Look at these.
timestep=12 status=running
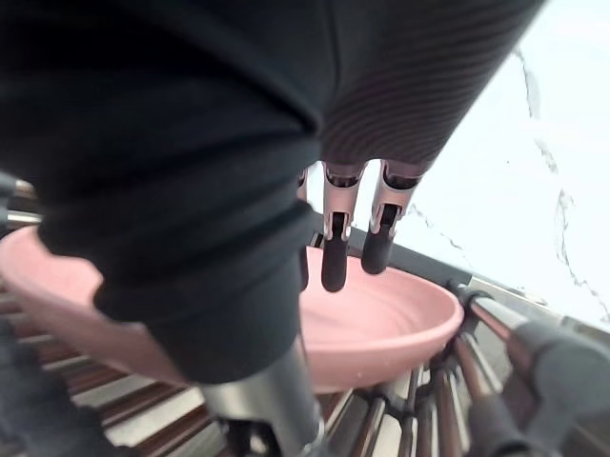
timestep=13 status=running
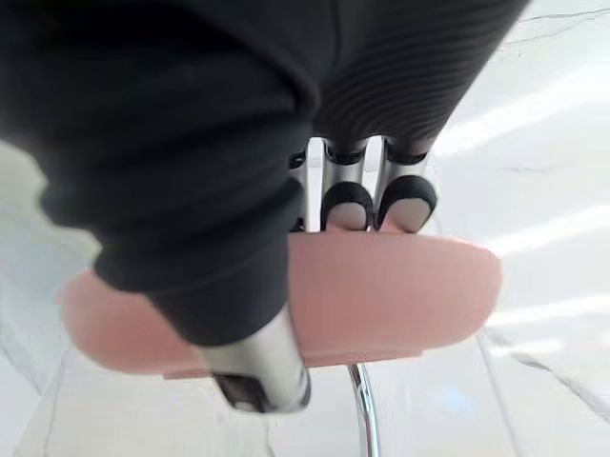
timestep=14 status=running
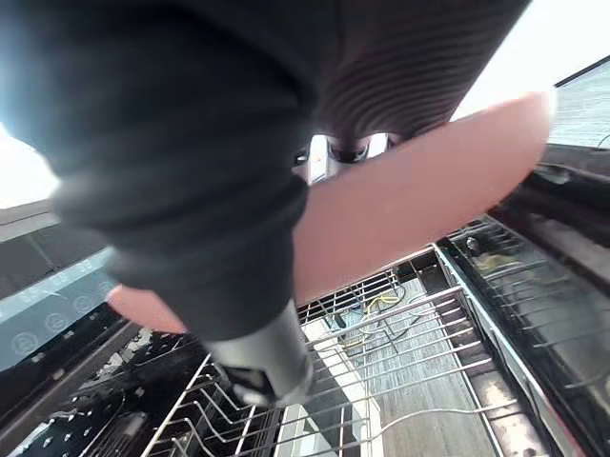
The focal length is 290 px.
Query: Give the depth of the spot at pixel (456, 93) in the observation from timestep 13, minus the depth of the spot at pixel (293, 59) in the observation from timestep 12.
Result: 2.4 cm.
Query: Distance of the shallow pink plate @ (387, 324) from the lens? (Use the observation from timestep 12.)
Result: 19.7 cm.
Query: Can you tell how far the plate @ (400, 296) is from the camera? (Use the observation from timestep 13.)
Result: 10.3 cm.
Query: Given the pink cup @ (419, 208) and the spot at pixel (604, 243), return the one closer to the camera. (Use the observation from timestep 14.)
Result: The pink cup @ (419, 208).
